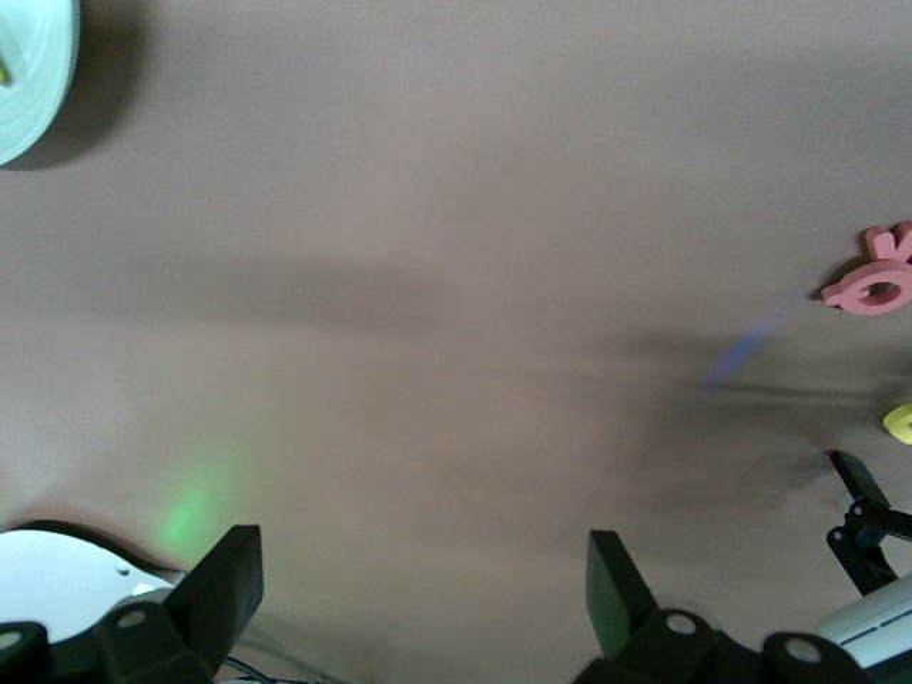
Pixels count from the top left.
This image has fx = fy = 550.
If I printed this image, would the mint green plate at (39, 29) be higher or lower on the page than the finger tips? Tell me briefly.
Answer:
The mint green plate at (39, 29) is higher in the image.
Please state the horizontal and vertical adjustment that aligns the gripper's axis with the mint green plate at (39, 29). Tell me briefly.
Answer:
Shift 0.165 m to the left and 0.188 m up.
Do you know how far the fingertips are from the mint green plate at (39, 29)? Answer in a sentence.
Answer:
The distance separating the mint green plate at (39, 29) from the fingertips is 0.263 m.
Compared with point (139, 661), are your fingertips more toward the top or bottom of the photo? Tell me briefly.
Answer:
The fingertips are nearer the top of the photo than point (139, 661).
